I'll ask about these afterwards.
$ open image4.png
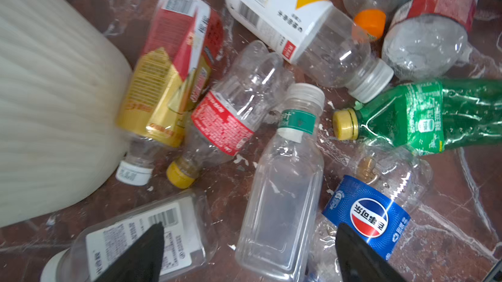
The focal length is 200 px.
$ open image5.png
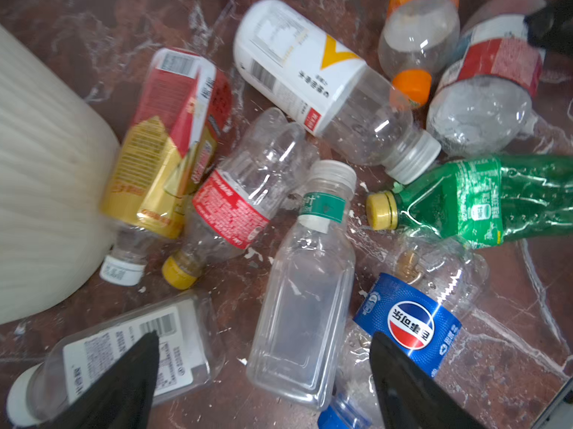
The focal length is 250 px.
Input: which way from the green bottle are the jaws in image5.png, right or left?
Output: left
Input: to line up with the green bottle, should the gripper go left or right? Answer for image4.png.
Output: right
